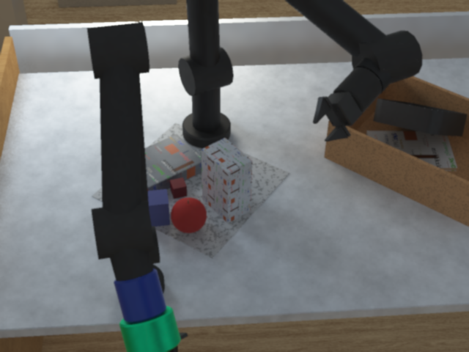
For the point at column 10, row 78 and the block near column 159, row 207, which is farther from the camera?
Answer:
point at column 10, row 78
For the point at column 342, row 66 and the cube near column 178, row 188, which is farther from the camera?
Answer:
point at column 342, row 66
For the point at column 127, row 335 and the box near column 226, row 180, which is farther from the camera?
Answer:
box near column 226, row 180
What's the range from the camera to the bin near column 420, row 117 (meters)? Roughly is fine. Leave out the unit.
Answer:
1.9
